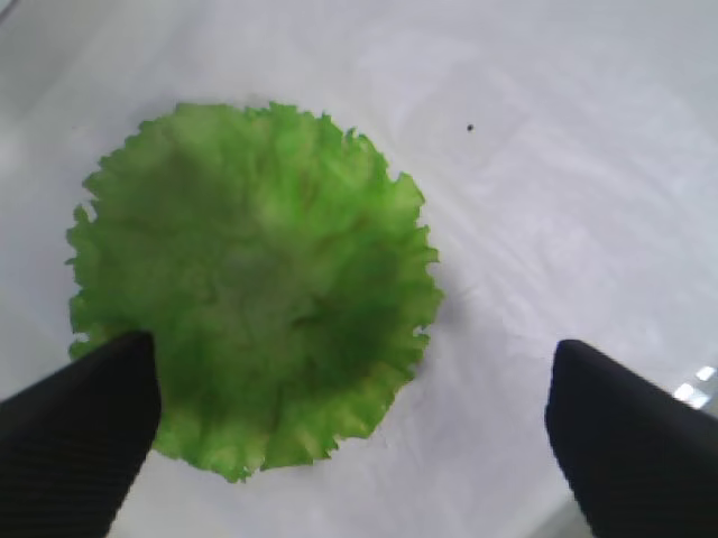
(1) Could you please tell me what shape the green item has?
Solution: It is roughly round, with a jagged, frilly edge.
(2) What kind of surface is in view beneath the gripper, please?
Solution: A pale, whitish, slightly wrinkled surface
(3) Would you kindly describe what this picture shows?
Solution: A round, frilly green leafy item, which looks like lettuce, sits on a pale whitish surface between two dark, blurry gripper fingers.
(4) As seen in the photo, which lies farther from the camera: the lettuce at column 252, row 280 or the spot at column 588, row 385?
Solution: lettuce at column 252, row 280
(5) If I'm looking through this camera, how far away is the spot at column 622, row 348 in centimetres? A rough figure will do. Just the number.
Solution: 18
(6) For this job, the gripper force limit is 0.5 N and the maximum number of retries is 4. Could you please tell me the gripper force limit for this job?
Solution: 0.5 N
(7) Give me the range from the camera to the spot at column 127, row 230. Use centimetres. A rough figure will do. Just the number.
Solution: 17
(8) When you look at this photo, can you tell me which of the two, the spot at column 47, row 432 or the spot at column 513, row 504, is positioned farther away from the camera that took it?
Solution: spot at column 513, row 504
